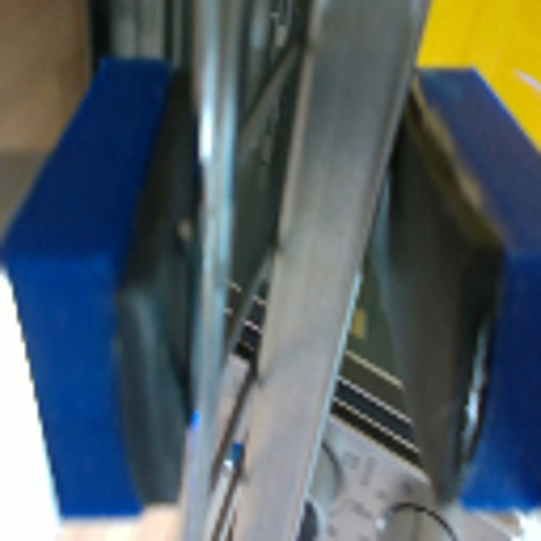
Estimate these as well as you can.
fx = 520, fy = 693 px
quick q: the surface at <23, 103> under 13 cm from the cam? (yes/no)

no

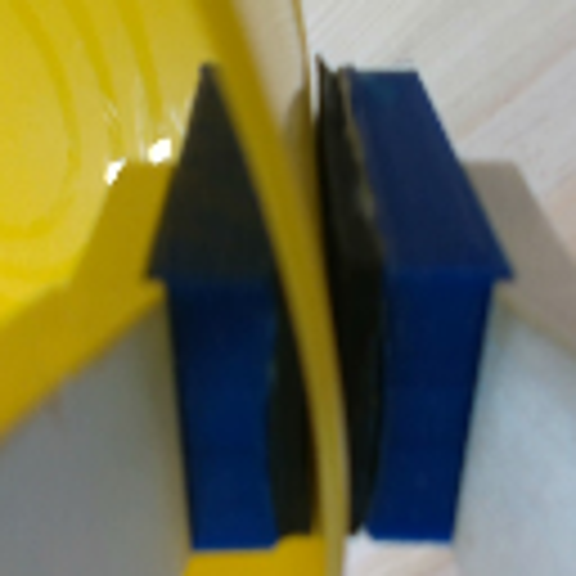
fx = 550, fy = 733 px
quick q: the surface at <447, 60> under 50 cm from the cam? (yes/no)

yes

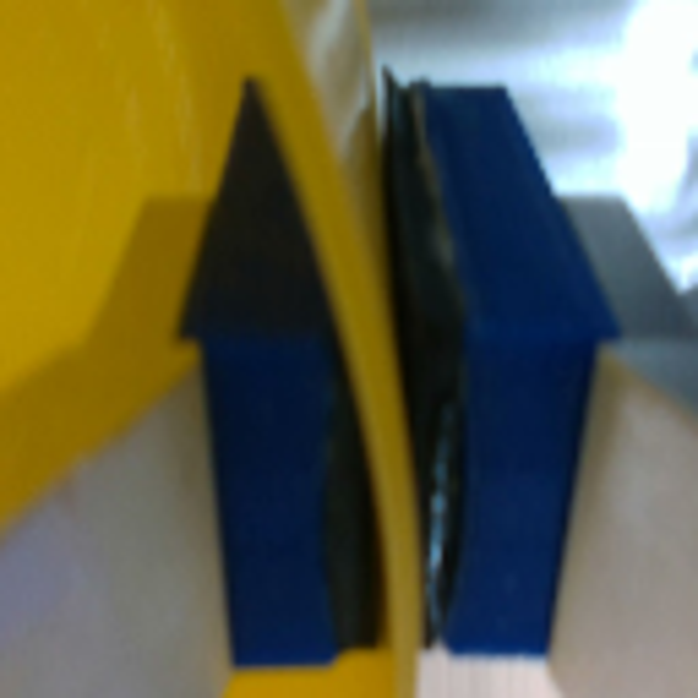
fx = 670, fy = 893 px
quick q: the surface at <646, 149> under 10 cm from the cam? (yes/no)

no

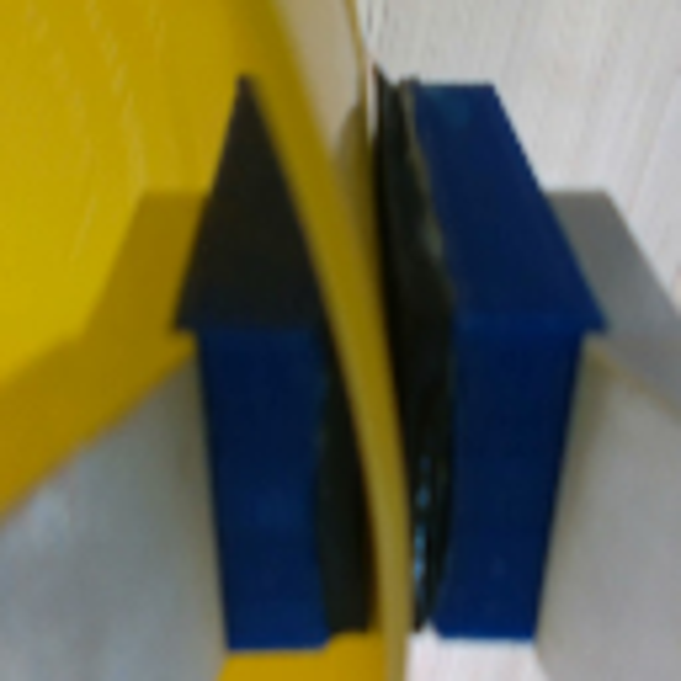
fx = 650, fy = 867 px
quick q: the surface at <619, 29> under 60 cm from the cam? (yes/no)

yes

